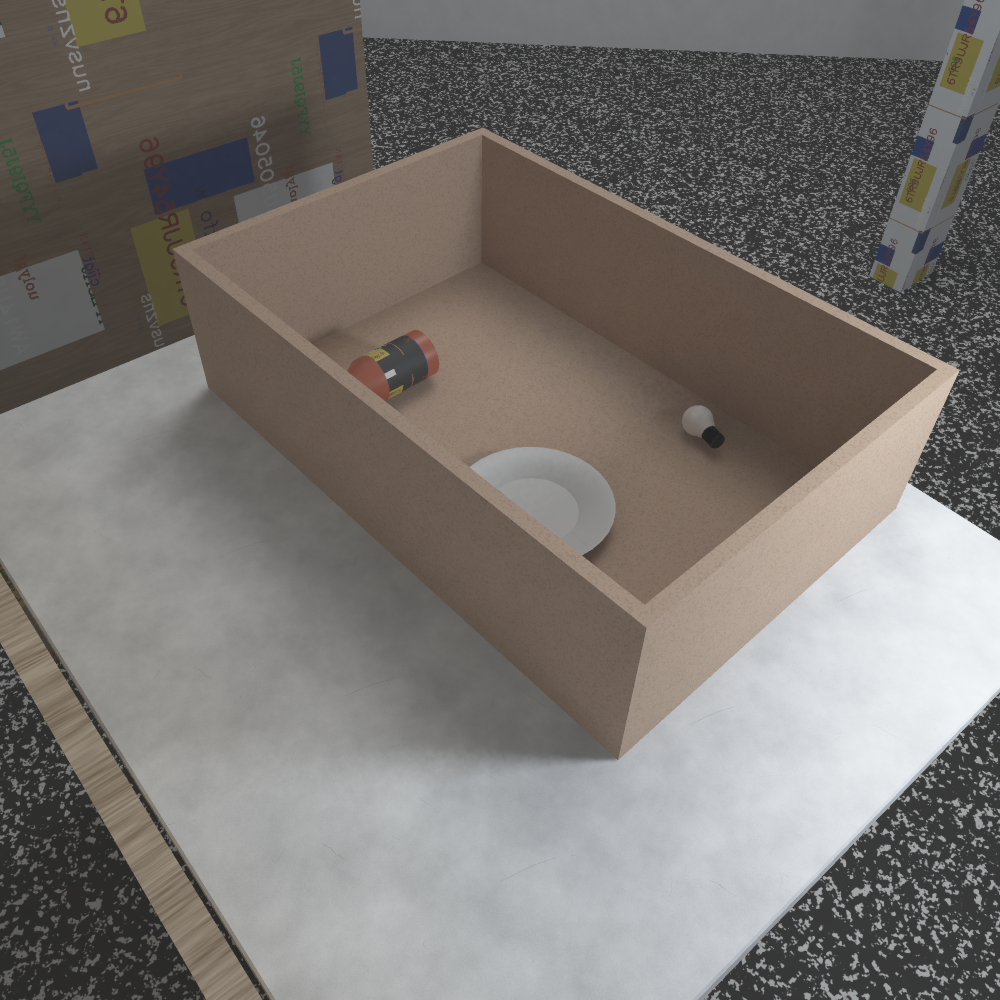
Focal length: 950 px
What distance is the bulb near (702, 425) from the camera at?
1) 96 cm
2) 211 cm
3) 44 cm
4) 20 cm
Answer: 1
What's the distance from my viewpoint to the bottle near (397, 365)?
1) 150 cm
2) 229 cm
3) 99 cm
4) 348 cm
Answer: 3
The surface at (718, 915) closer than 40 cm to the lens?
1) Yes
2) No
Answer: 2
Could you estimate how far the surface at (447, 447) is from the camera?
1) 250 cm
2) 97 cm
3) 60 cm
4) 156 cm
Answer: 2
